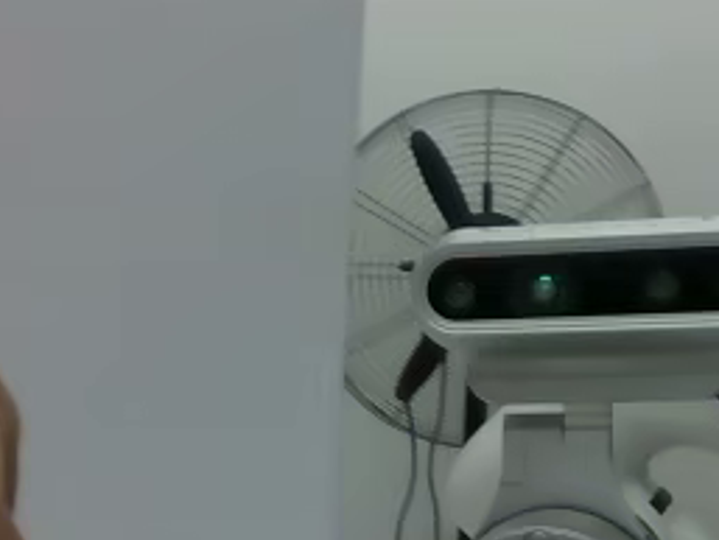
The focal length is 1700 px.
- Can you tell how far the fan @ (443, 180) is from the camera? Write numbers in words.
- two hundred fifty-six centimetres
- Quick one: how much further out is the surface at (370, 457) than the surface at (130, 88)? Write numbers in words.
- one hundred eighty-two centimetres
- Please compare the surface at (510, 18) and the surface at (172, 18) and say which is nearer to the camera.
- the surface at (172, 18)
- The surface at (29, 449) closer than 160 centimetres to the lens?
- yes
